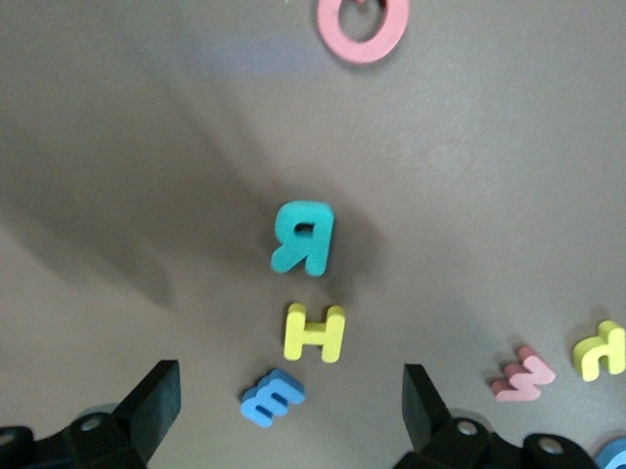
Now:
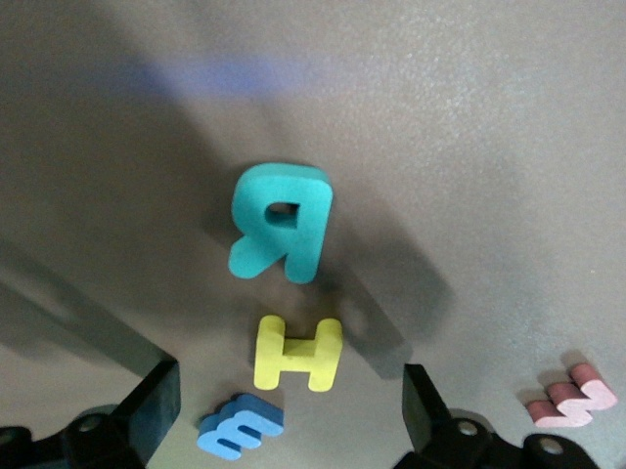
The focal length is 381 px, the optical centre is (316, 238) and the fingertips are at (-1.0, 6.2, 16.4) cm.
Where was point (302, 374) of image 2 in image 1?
[317, 346]
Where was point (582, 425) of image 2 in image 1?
[535, 399]
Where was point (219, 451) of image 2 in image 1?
[256, 418]
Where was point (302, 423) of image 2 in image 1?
[319, 391]
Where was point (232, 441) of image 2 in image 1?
[266, 408]
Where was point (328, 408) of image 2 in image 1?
[337, 378]
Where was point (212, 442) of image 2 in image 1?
[252, 409]
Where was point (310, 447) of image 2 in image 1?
[324, 414]
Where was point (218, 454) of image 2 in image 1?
[255, 421]
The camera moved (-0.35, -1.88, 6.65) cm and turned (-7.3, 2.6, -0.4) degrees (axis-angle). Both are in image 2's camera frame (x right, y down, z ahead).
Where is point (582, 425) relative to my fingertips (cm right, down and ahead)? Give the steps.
Same point in image 1: (535, 399)
Lens distortion: small
Without the rotation = (535, 399) rotated by (7.3, -2.6, 0.4) degrees = (503, 343)
Parallax in y = 343 - 425 = -82 px
Pixels from centre = 343 - 238 = 105 px
Depth = (focal length * move down - pixels from centre * move ahead) / parallax = (381 * (-1.88) - 105 * 6.65) / (-82) = (-716.28 - 698.25) / (-82) = -1414.53 / (-82) = 17.3 cm
Right of the camera ~ 12.3 cm
Down from the camera ~ 8.7 cm
Offset = (right, down, depth) - fingertips = (12.3, 8.7, 17.3) - (-1.0, 6.2, 16.4) = (13.3, 2.5, 0.9) cm
If I closed now, would that point be between the fingertips? no
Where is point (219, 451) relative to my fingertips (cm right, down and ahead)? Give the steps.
Same point in image 1: (256, 418)
Lens distortion: small
Without the rotation = (256, 418) rotated by (7.3, -2.6, 0.4) degrees = (241, 362)
Parallax in y = 362 - 451 = -89 px
Pixels from centre = 362 - 238 = 124 px
Depth = (focal length * move down - pixels from centre * move ahead) / parallax = (381 * (-1.88) - 124 * 6.65) / (-89) = (-716.28 - 824.6) / (-89) = -1540.88 / (-89) = 17.3 cm
Right of the camera = (x - centre x) * depth / focal length = (219 - 316) * 17.3 / 381 = -4.4 cm
Down from the camera = (y - centre y) * depth / focal length = (451 - 238) * 17.3 / 381 = 9.7 cm
Offset = (right, down, depth) - fingertips = (-4.4, 9.7, 17.3) - (-1.0, 6.2, 16.4) = (-3.4, 3.5, 0.9) cm
If I closed now, would that point be between the fingertips? no
